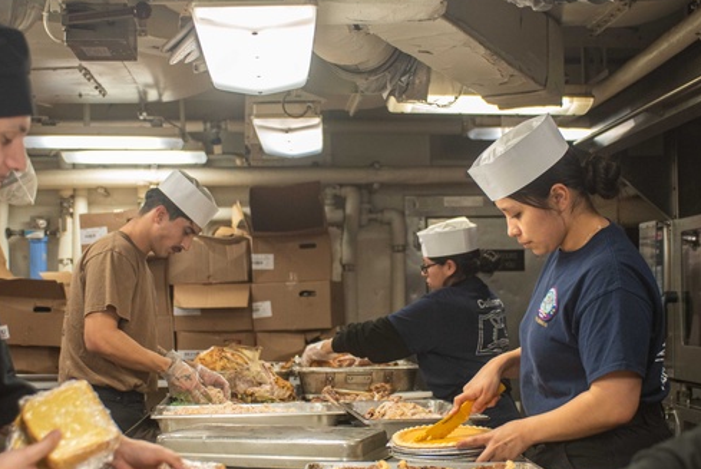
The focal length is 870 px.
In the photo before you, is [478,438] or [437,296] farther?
[437,296]

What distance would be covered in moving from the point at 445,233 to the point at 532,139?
1737 mm

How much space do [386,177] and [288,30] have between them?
180 inches

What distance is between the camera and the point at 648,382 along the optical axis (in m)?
2.46

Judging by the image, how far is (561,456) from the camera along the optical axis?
250 cm

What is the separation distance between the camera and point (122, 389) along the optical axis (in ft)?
12.5

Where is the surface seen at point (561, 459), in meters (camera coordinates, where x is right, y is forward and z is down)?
(0.61, 2.49, 0.65)

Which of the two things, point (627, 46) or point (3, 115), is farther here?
point (627, 46)

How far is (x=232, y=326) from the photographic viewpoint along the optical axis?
22.1 feet

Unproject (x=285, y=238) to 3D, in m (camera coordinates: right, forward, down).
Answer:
(-0.49, 6.64, 0.04)

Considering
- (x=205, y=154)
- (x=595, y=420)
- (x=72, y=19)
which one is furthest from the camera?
(x=205, y=154)

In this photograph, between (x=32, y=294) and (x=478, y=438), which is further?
(x=32, y=294)

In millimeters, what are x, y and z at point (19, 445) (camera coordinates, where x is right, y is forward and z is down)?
(-678, 1759, 432)

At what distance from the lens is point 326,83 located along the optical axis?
16.4 ft

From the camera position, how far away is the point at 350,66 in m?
4.39

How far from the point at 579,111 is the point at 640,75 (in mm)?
510

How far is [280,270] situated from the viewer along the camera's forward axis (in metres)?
6.64

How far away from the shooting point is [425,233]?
4.82 metres

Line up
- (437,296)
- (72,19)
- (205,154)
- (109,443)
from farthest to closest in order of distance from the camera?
(205,154) → (437,296) → (72,19) → (109,443)

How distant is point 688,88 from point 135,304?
9.74 ft

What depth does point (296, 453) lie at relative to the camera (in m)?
2.71

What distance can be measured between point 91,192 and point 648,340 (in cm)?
620

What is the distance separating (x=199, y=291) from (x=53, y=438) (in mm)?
5101
